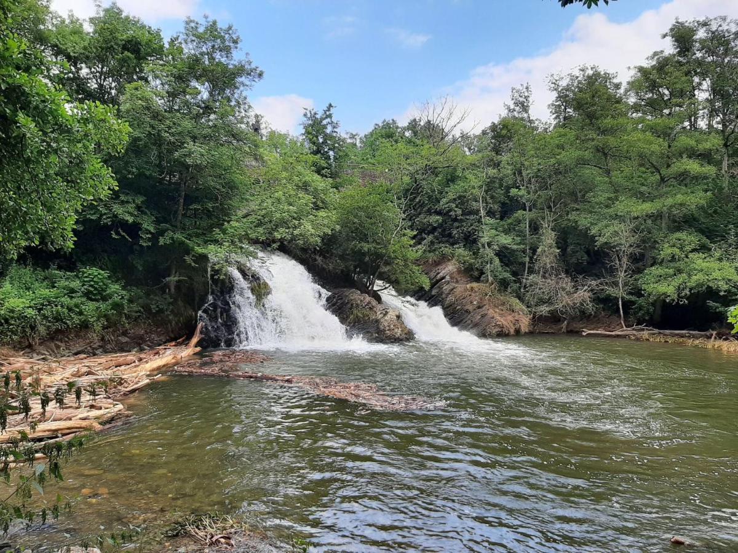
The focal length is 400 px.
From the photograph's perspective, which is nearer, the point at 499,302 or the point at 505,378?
the point at 505,378

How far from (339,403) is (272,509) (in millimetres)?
4007

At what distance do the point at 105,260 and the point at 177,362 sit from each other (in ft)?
18.9

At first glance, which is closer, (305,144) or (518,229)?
(518,229)

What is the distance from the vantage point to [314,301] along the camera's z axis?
1864cm

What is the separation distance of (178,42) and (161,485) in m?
18.5

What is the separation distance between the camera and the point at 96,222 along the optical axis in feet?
48.5

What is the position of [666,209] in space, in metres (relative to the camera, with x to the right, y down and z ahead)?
(15.64, -3.54, 20.81)

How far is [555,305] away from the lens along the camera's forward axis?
22.8 meters

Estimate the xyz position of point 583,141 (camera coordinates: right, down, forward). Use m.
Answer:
(13.37, -8.43, 24.66)

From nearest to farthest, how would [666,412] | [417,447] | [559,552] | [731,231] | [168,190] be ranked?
[559,552], [417,447], [666,412], [168,190], [731,231]

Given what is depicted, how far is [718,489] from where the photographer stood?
204 inches

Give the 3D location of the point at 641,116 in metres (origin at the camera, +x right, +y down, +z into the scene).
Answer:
(16.64, -9.77, 24.19)

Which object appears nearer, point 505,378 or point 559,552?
point 559,552

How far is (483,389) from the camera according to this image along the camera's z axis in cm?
991

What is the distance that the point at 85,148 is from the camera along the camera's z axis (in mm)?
6188

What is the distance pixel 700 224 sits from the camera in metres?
22.1

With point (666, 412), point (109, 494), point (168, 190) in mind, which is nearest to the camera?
point (109, 494)

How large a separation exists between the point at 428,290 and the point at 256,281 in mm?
11620

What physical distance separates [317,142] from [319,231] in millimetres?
16732

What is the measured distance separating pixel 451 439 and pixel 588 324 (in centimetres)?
2009

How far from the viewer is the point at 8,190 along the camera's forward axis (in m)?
5.01

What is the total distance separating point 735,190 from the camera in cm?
2212
